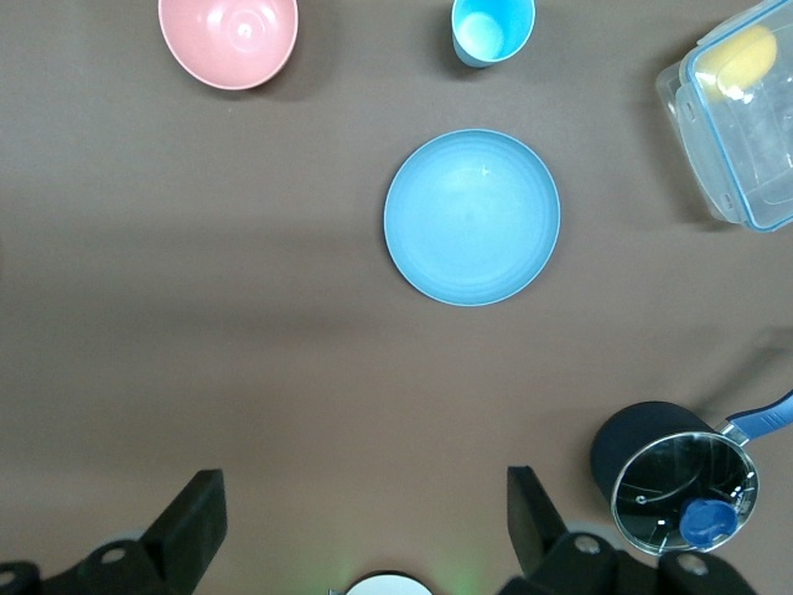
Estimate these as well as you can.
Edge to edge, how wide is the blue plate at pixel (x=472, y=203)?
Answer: 7.9 in
